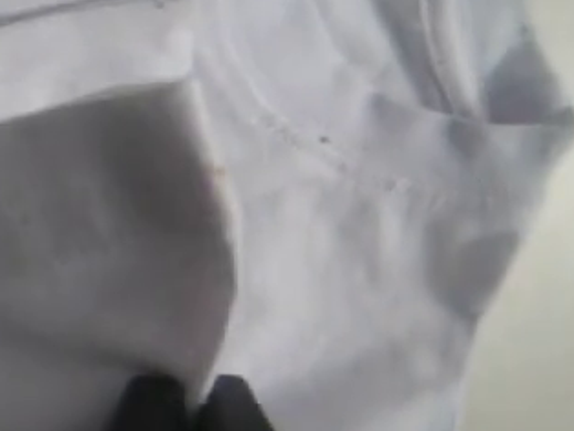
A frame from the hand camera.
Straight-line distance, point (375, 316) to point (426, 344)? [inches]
I get 0.7 in.
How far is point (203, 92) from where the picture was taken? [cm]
Approximately 17.7 cm.
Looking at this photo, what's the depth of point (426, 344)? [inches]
Maybe 9.1 in.
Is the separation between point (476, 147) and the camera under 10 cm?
nope
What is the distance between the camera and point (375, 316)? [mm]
Point (375, 316) sits about 221 mm away.
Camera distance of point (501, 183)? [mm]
224 mm or so.
